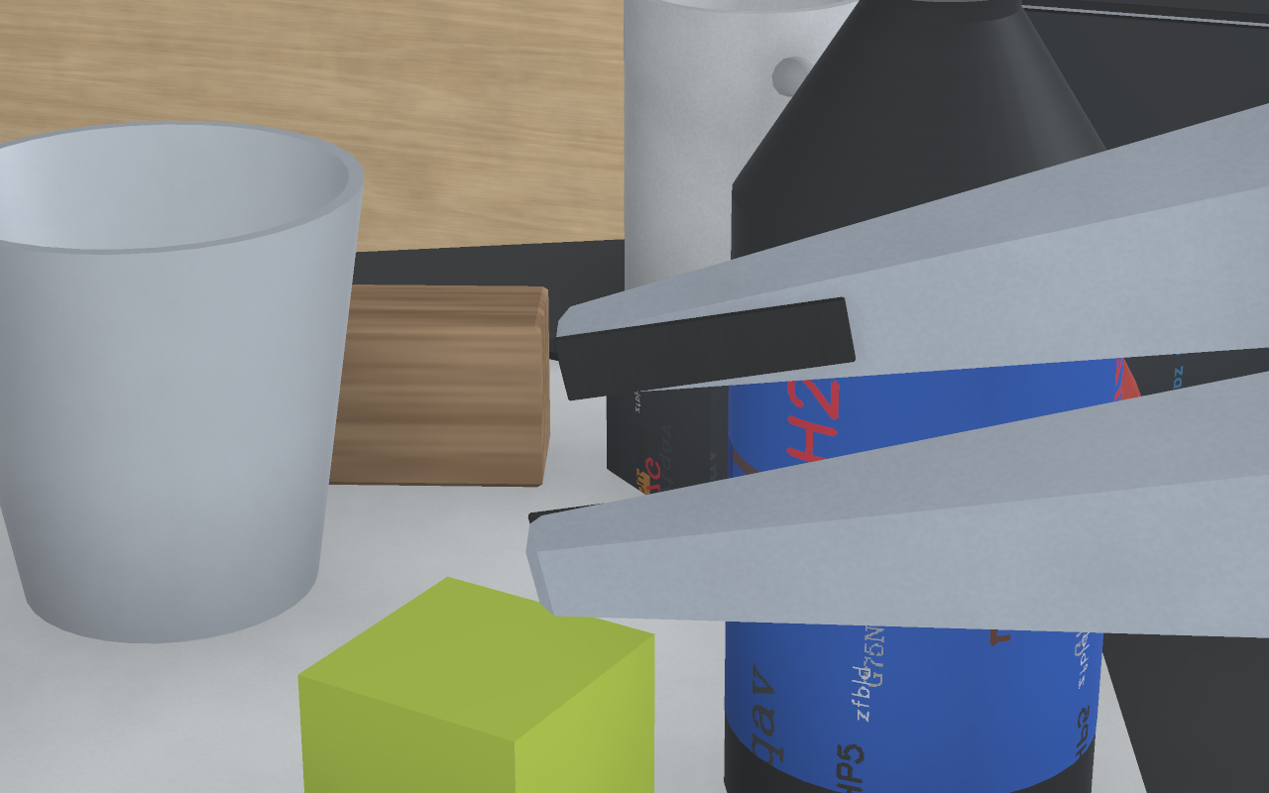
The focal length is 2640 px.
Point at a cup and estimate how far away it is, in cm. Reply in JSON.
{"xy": [171, 370], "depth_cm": 49.7}
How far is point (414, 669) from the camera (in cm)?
42.9
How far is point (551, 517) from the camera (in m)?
0.313
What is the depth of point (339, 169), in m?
0.539
